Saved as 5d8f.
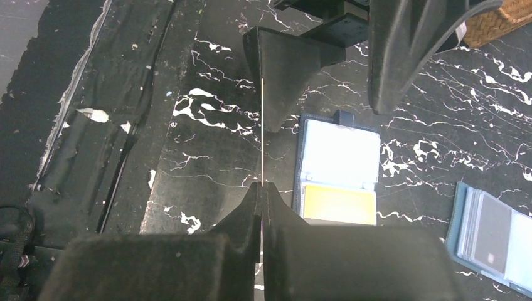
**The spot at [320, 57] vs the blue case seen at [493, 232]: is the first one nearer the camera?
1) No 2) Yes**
2) Yes

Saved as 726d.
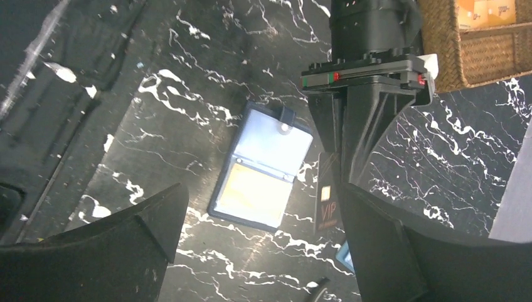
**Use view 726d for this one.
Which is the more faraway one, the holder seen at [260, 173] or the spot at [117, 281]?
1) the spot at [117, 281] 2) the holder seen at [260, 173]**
2) the holder seen at [260, 173]

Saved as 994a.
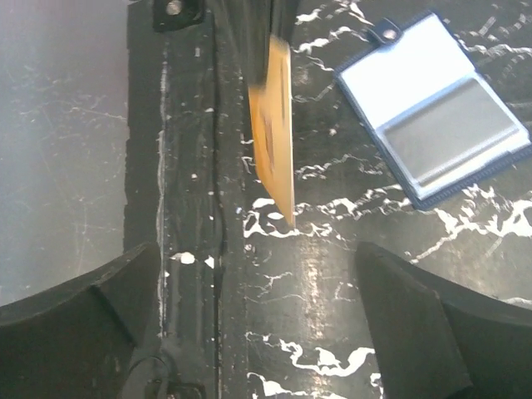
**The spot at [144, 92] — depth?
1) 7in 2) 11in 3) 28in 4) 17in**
4) 17in

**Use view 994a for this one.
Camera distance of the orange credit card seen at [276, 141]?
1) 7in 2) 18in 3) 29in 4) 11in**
1) 7in

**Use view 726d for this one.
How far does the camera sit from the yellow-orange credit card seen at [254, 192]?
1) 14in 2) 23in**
1) 14in

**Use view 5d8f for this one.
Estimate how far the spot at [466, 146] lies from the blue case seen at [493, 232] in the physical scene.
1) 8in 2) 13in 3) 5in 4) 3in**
3) 5in

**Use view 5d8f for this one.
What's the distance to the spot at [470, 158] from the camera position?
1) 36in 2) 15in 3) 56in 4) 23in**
2) 15in

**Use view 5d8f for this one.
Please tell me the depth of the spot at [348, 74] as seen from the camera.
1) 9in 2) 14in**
2) 14in

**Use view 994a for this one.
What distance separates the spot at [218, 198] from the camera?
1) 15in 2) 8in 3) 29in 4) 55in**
1) 15in

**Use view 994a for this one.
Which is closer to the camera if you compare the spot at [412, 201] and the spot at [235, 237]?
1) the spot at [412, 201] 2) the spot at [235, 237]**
1) the spot at [412, 201]

